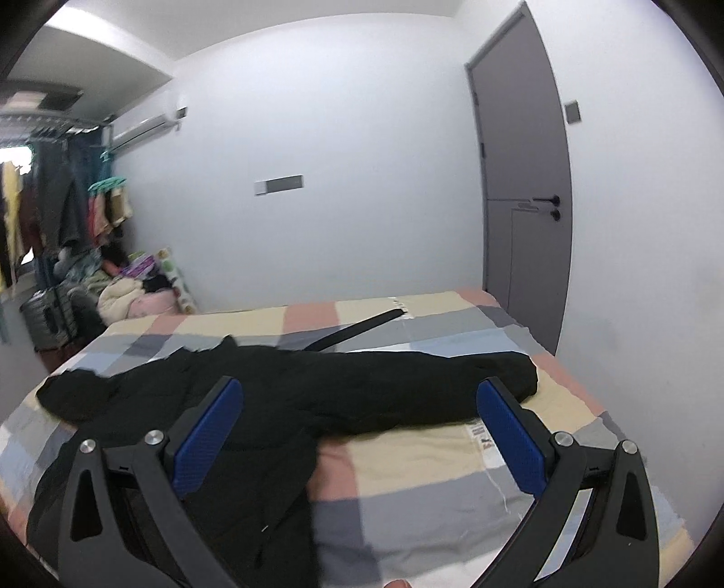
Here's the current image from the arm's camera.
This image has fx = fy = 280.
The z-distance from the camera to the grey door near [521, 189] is 1.25 m.
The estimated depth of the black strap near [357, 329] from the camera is 0.78 m.
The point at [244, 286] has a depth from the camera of 1.95 m.
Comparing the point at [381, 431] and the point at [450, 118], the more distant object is the point at [450, 118].
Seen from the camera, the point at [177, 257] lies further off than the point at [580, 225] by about 1.02 m.
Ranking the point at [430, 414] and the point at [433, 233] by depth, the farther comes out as the point at [433, 233].
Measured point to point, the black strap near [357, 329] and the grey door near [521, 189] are 1.21 m apart.
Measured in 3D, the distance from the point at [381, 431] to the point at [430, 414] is 0.08 m.
